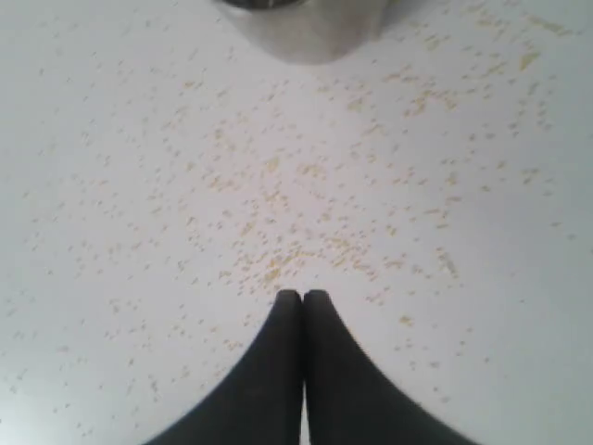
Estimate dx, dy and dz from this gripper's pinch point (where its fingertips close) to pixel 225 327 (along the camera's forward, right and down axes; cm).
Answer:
(12.7, -3.9, 3.6)

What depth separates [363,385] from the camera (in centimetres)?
7.4

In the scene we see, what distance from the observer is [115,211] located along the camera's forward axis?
266 millimetres

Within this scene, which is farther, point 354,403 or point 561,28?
point 561,28

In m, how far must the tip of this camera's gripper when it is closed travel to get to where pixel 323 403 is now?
0.05

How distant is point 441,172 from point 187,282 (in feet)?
0.48

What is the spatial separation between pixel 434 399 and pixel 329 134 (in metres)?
0.14

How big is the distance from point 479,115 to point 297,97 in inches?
3.40

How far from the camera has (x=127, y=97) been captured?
0.861 ft

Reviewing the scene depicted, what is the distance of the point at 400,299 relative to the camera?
0.716 ft

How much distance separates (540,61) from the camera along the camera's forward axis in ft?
0.65

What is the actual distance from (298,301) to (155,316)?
0.584 ft

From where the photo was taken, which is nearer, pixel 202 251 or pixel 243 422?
pixel 243 422

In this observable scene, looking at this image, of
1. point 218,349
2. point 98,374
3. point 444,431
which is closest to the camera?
point 444,431

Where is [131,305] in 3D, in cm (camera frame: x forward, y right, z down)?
(26.5, -9.5, 6.0)

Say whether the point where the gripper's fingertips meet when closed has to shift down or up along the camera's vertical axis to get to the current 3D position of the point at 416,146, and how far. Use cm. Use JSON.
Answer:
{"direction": "up", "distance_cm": 5.8}

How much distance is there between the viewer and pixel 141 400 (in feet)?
0.86

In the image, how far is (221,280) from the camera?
24.7cm

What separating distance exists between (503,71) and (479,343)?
122 millimetres

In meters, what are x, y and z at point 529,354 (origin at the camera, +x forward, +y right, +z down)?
(0.203, 0.103, 0.067)

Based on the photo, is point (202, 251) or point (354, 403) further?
point (202, 251)

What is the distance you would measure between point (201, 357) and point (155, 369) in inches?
1.22

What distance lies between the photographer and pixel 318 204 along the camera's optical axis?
229 mm

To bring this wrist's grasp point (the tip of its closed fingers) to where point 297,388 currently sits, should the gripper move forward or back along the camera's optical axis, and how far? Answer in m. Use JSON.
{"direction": "back", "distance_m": 0.042}

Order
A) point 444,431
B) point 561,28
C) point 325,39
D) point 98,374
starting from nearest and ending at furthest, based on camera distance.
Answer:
point 444,431 → point 561,28 → point 325,39 → point 98,374

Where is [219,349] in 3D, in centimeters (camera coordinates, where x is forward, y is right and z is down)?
(24.8, -4.1, 8.0)

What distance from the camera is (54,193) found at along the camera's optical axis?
279mm
